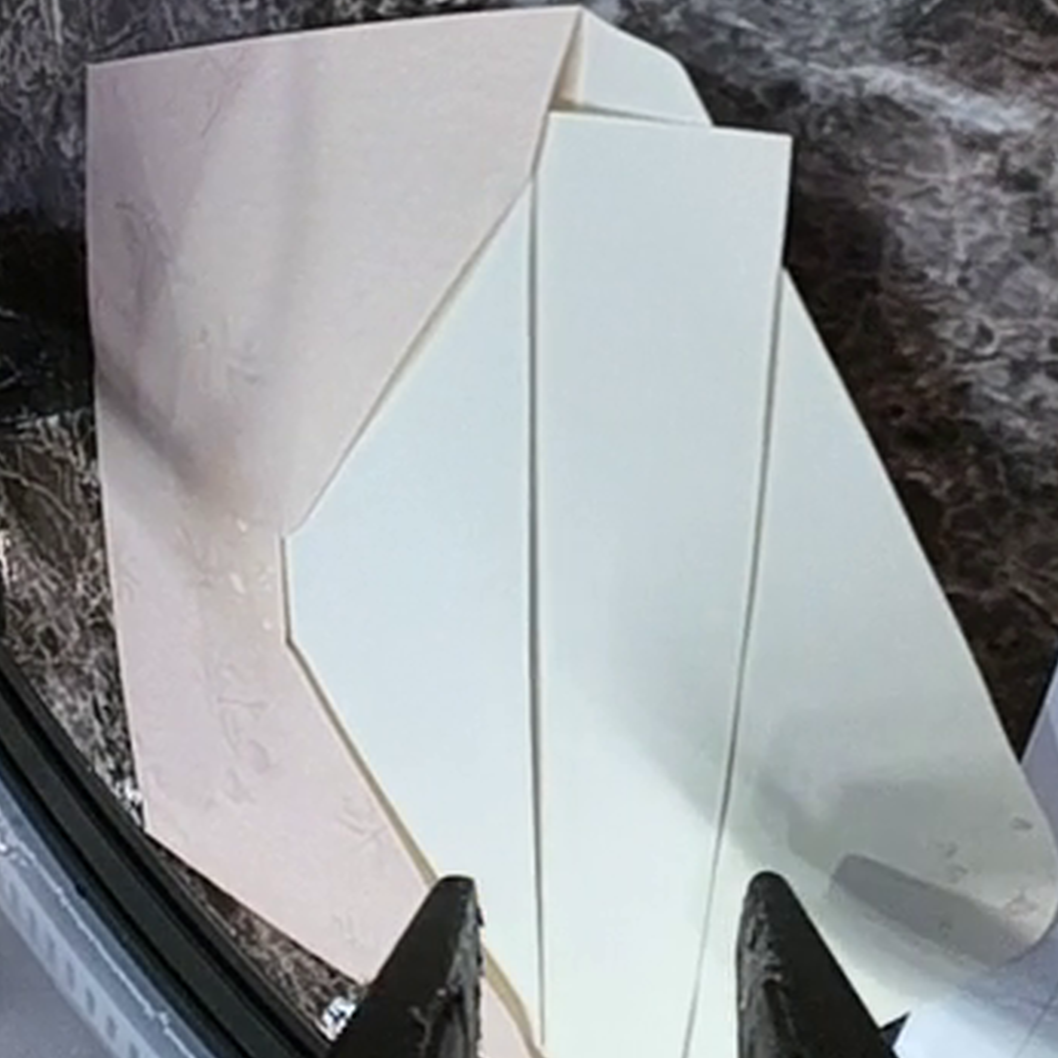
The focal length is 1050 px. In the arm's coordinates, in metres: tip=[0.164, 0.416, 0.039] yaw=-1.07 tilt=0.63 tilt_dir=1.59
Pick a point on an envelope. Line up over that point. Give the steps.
Envelope: pixel (521, 576)
Going straight down, the gripper lands at: (730, 801)
Gap right in the picture ≈ -0.029 m
Gap up in the picture ≈ 0.022 m
Picture right, in the arm's axes = (cos(yaw), sin(yaw)) = (cos(-1.07), sin(-1.07)) = (0.480, -0.877)
Picture up, in the arm's axes = (-sin(yaw), cos(yaw)) = (0.877, 0.480)
Move = gap right × picture right + gap up × picture up = -0.029 × (0.480, -0.877) + 0.022 × (0.877, 0.480) = (0.005, 0.036) m
Goal = tip + move = (0.164, 0.416) + (0.005, 0.036) = (0.169, 0.452) m
Length of the move = √(0.005² + 0.036²) = 0.036 m
Lined up before the move (within 0.02 m)? 0.036 ≥ 0.02, so no
